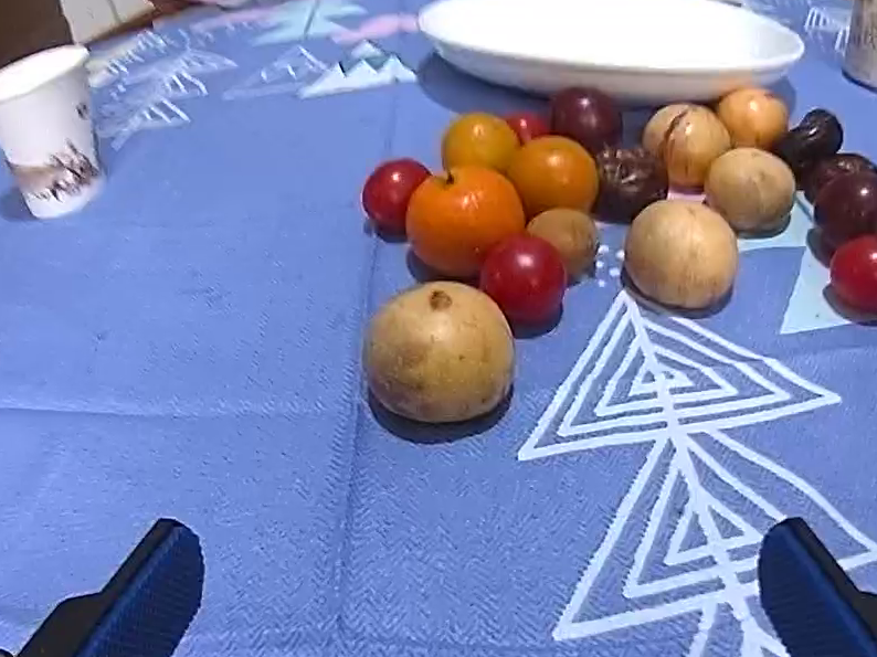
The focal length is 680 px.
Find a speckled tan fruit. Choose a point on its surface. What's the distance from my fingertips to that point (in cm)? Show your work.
Where the fingertips would meet: pixel (476, 515), depth ≈ 13.1 cm
Speckled tan fruit: pixel (436, 355), depth ≈ 19.3 cm
Forward = object depth − fingertip depth = 19.3 − 13.1 = 6.2 cm
Right of the fingertips ≈ -1.1 cm
Down from the fingertips ≈ -3.0 cm
Distance = √(forward² + right² + down²) = √(6.2² + (-1.1)² + (-3.0)²) = 7.0 cm
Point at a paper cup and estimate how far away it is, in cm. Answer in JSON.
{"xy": [38, 101], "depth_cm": 29.0}
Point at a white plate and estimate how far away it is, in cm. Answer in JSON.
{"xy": [645, 45], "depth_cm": 46.0}
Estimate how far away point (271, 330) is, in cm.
24.7
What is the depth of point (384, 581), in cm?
16.7
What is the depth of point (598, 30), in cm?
48.5
